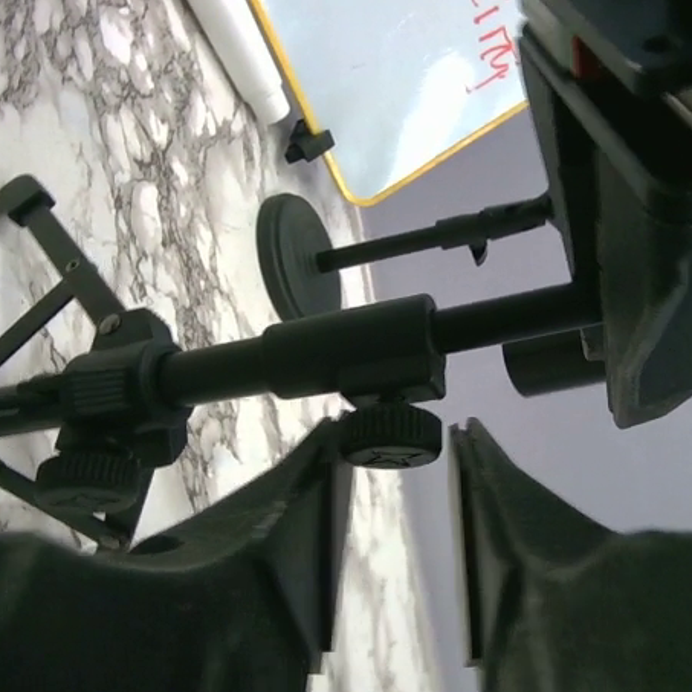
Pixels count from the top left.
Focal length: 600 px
What's the z-distance of the folded legs at pixel <49, 232> from the camera, in mm? Roughly is fine.
191

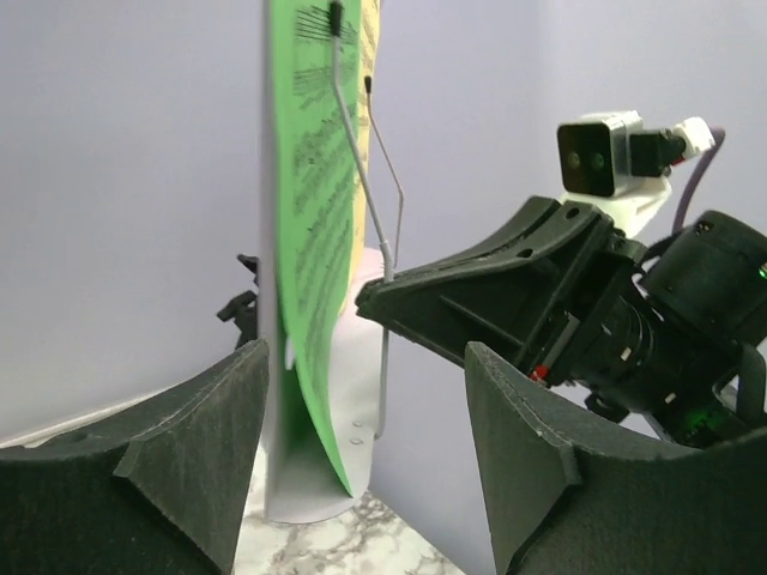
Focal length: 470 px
What's the z-distance of the rack at pixel <294, 497> from the camera, in mm? Roughly is fine.
183

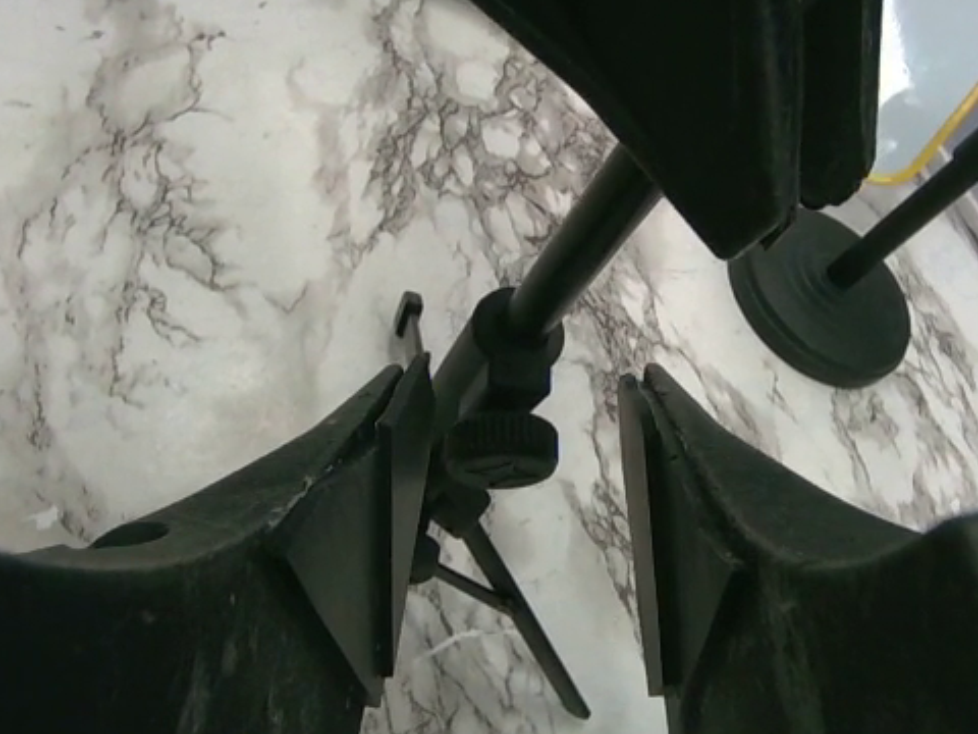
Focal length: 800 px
What's the z-distance of the round-base mic holder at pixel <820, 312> from the camera, in mm? Roughly is fine.
418

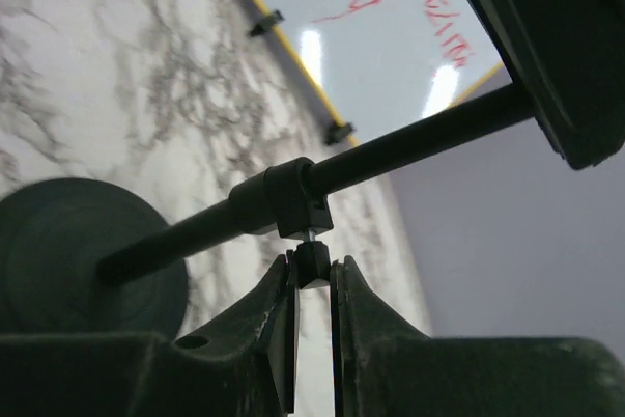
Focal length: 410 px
What's the z-distance of the collar from the camera, in mm? Roughly is fine.
133

